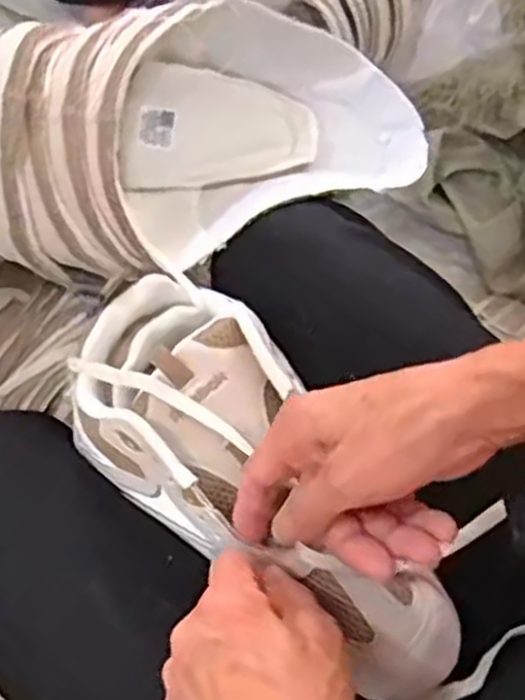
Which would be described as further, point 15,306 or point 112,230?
point 15,306

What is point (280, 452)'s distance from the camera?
35.9 centimetres

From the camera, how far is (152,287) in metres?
0.449

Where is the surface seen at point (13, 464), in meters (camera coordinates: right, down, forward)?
(-0.127, 0.059, 0.410)

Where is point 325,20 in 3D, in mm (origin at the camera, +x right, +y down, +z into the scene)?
(64, -336, 838)

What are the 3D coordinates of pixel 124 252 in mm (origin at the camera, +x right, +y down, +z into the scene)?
(-78, -55, 456)

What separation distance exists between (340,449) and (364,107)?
309mm

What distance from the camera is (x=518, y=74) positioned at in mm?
840

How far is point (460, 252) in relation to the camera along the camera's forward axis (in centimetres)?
86.2

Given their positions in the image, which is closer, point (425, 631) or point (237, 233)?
point (425, 631)

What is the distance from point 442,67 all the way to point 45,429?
0.609m

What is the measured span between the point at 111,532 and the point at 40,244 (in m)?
0.172

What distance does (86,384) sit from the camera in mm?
430

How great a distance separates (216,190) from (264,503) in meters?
0.224

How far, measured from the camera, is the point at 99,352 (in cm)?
43.5

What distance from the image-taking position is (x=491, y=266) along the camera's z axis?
85.8 centimetres

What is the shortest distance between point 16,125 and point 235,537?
0.252 meters

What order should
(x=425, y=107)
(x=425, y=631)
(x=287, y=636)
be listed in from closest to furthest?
(x=287, y=636), (x=425, y=631), (x=425, y=107)

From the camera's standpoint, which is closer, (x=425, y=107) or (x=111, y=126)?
(x=111, y=126)

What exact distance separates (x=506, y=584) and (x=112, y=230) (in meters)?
0.280

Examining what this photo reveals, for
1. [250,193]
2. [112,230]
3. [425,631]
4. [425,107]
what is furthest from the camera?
[425,107]

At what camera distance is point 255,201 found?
494mm

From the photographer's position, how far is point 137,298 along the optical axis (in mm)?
445
